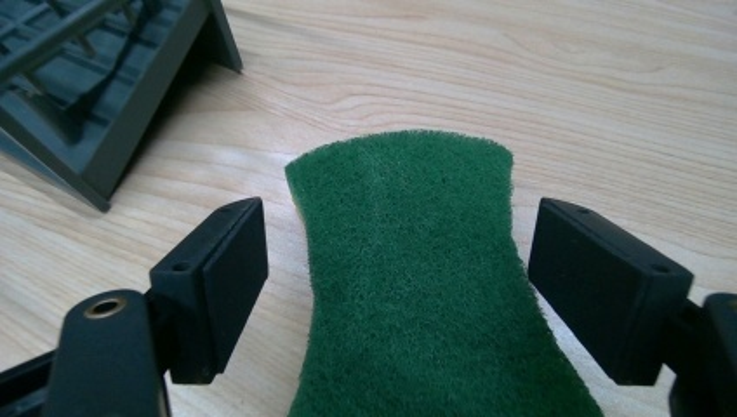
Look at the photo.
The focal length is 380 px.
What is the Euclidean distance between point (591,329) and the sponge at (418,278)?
0.037 meters

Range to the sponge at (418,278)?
0.088 meters

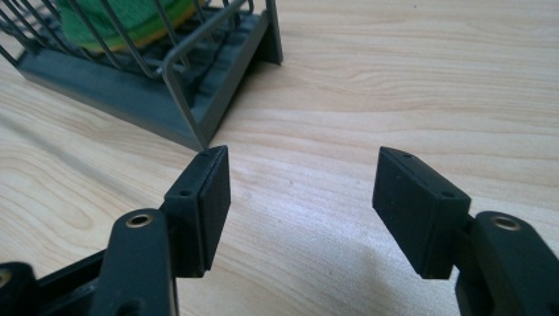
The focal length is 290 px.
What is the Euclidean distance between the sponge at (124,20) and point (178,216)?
0.121 meters

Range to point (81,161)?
0.185 meters

